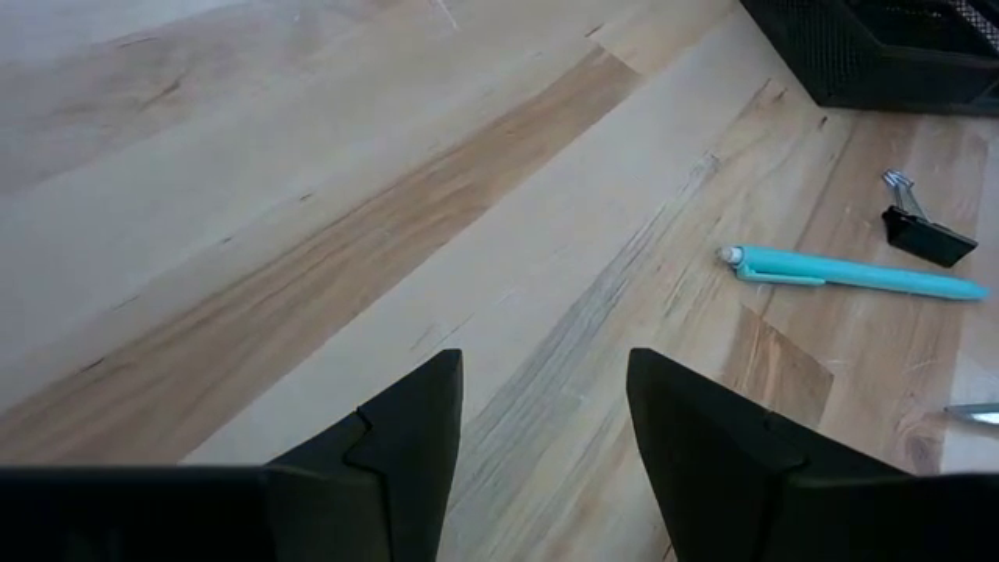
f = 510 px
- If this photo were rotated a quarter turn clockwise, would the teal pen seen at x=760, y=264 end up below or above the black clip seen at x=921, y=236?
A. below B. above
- B. above
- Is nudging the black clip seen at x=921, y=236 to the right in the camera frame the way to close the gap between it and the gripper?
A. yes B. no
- B. no
